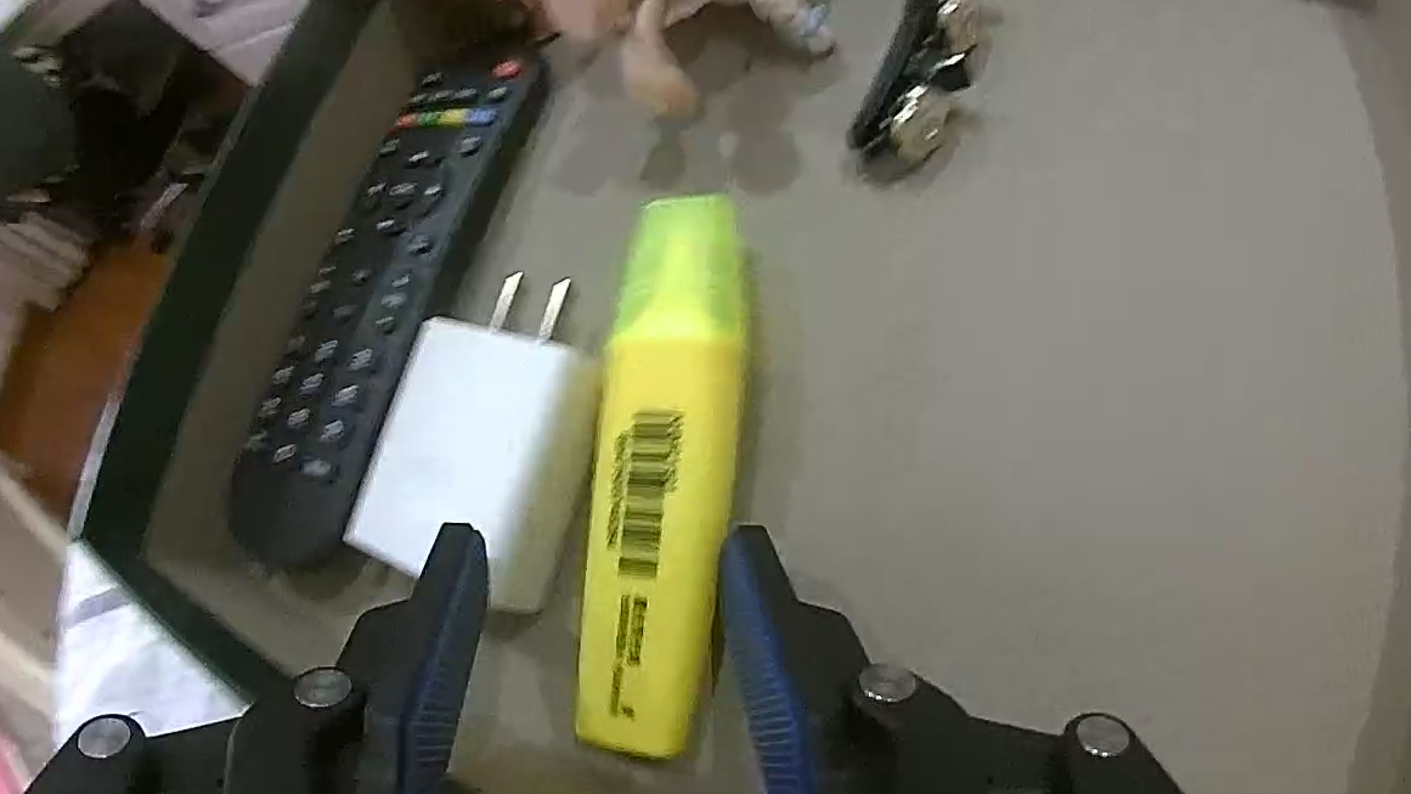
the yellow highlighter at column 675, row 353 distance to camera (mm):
130
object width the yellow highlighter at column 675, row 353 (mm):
24
